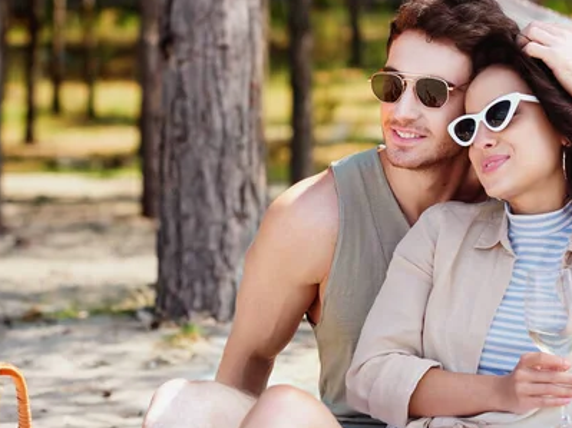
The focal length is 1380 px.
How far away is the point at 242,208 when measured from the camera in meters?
5.40

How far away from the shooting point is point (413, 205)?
2.95 m

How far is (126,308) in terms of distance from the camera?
19.5 feet

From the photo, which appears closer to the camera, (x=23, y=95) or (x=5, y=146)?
(x=5, y=146)

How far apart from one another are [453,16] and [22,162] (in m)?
9.55

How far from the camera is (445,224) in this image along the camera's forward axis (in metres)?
2.71

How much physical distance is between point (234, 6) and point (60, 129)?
29.0 ft

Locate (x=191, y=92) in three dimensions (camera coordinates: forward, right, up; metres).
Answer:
(5.36, -0.37, 0.47)

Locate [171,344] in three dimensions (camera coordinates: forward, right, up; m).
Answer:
(5.21, -0.43, -0.49)

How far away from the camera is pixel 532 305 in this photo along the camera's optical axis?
2367 mm

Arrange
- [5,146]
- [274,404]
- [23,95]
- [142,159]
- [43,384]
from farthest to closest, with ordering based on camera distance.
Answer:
1. [23,95]
2. [5,146]
3. [142,159]
4. [43,384]
5. [274,404]

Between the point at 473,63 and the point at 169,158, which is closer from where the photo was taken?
the point at 473,63

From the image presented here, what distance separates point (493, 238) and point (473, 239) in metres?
0.04

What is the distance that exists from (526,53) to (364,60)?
14729mm

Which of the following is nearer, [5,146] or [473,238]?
[473,238]

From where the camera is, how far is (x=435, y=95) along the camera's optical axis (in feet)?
9.07

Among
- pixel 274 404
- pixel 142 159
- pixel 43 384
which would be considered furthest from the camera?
pixel 142 159

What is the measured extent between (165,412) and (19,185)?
8.22 m

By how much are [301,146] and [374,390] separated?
21.1ft

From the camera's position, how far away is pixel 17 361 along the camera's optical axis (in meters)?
4.97

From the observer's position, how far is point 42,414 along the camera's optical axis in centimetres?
431

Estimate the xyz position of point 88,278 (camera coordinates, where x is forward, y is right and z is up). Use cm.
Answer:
(683, -98, -32)

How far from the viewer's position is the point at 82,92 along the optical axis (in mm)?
16754
